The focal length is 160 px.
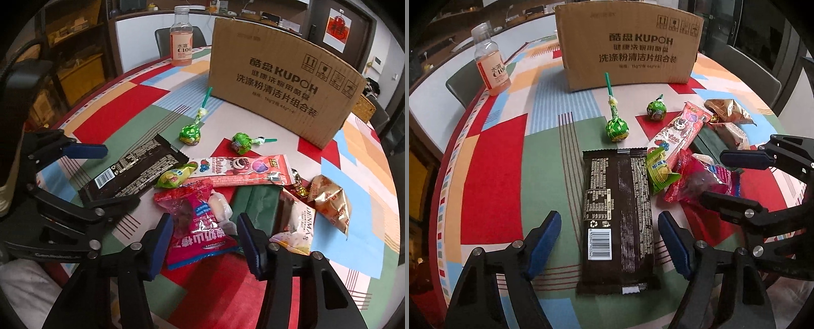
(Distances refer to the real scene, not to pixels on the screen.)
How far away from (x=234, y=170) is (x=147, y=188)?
89 mm

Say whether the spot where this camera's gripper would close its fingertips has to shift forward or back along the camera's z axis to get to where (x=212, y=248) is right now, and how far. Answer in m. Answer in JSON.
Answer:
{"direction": "back", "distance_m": 0.021}

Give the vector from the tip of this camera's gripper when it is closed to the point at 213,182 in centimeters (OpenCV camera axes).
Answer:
(0.8, -2.9, 2.3)

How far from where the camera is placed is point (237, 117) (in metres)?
0.232

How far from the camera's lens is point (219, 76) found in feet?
0.720

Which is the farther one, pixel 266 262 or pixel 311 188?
pixel 311 188

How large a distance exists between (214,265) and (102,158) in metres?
0.186

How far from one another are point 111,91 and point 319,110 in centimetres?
40.6

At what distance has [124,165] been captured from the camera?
154 mm

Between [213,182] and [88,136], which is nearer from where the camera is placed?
[213,182]

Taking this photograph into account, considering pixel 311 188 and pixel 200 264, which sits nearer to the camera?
pixel 200 264

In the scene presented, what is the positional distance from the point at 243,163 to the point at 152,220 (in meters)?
0.107

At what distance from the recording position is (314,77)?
135mm

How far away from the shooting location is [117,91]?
0.899 feet

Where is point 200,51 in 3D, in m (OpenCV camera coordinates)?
(-0.017, -0.463, 0.454)

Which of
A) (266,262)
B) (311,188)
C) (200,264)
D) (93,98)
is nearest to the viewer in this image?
(266,262)

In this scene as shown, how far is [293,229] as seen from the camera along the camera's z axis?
11.3 cm

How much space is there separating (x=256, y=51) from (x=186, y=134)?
153mm

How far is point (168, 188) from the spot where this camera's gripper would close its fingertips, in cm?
4.6

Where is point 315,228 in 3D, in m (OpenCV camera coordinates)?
(0.127, 0.062, 0.139)

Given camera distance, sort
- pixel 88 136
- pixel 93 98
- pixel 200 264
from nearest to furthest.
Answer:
pixel 200 264 < pixel 88 136 < pixel 93 98

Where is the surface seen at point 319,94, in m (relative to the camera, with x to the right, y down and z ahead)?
(0.153, -0.108, 0.146)

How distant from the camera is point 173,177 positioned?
0.144 metres

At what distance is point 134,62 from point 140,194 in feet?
3.424

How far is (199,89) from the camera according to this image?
27.8cm

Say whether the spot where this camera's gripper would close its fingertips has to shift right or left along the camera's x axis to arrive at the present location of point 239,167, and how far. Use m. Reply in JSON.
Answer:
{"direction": "right", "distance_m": 0.034}

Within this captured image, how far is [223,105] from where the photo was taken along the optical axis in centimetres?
24.8
